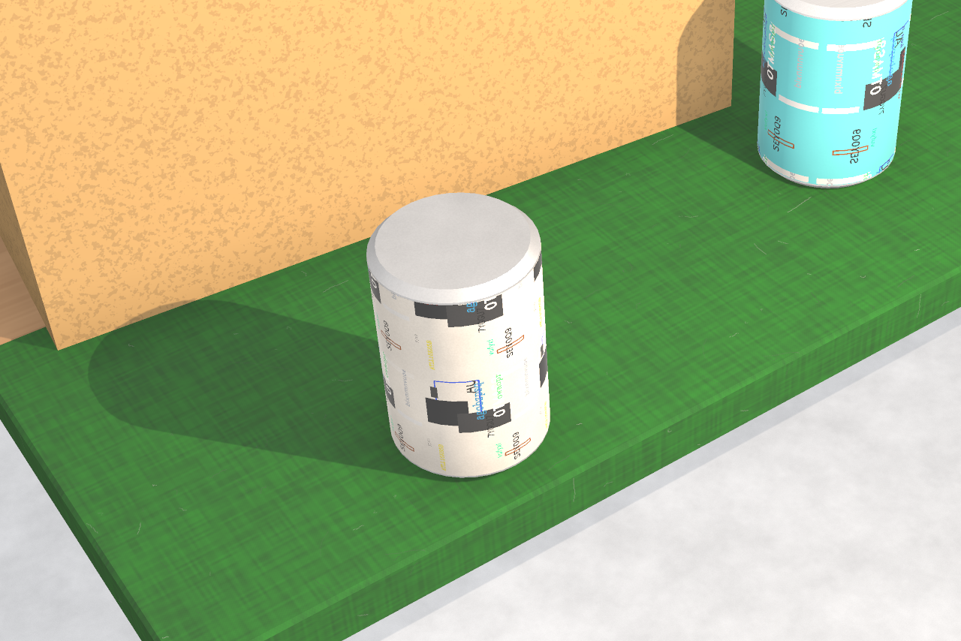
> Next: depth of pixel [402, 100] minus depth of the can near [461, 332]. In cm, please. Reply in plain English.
15.9 cm farther.
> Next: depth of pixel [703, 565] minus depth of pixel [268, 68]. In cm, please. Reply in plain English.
91.7 cm farther.
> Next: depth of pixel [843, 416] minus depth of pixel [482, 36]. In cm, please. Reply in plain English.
101.7 cm farther.
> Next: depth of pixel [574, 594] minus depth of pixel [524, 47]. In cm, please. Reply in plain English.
83.4 cm farther.
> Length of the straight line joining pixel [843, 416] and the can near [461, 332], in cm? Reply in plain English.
Somewhere around 125.0 cm.
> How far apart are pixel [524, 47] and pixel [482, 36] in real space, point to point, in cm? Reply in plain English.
Just about 2.8 cm.
